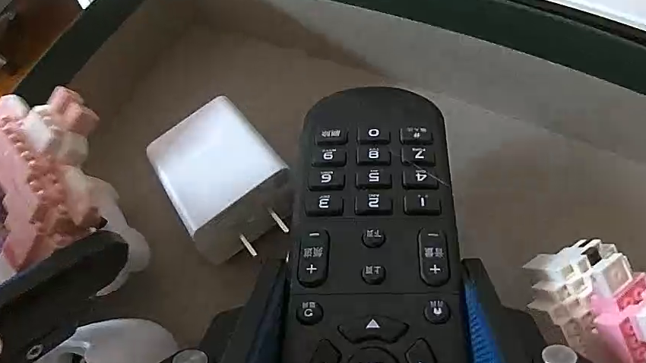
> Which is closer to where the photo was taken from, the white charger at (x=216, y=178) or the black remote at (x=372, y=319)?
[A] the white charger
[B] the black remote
B
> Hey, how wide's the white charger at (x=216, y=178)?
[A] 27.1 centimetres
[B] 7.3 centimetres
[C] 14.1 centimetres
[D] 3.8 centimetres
D
